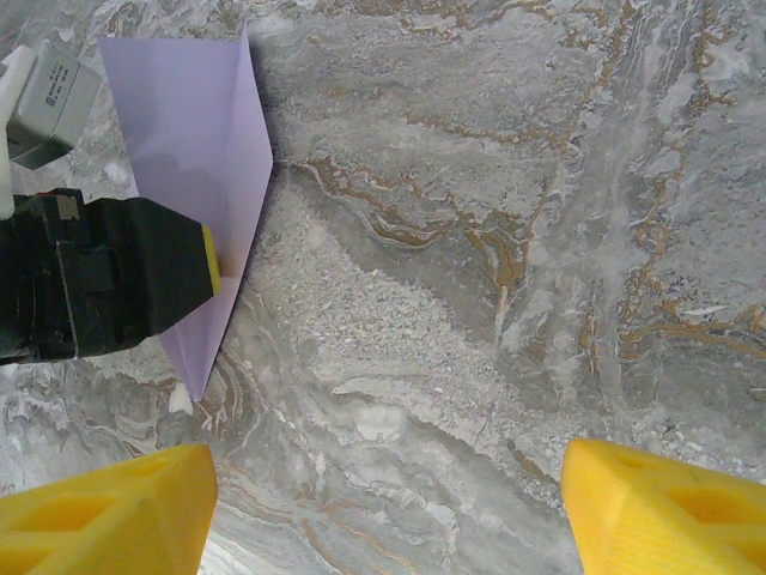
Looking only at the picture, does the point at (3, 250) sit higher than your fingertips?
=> yes
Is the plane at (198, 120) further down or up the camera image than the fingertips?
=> up
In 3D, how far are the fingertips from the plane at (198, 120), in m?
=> approx 0.263 m
